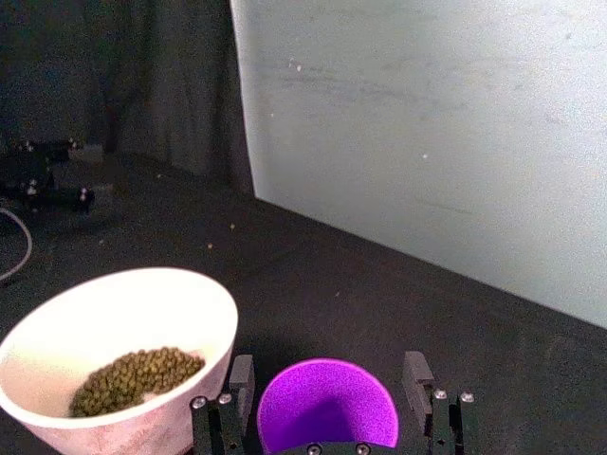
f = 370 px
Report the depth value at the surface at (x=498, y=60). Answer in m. 0.576 metres
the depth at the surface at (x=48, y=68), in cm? 75.1 centimetres
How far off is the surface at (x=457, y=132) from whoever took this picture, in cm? 65.2 centimetres
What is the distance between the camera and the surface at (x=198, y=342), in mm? 281 millimetres
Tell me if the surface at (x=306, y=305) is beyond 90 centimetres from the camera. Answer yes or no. no
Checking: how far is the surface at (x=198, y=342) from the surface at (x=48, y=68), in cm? 76.1 centimetres
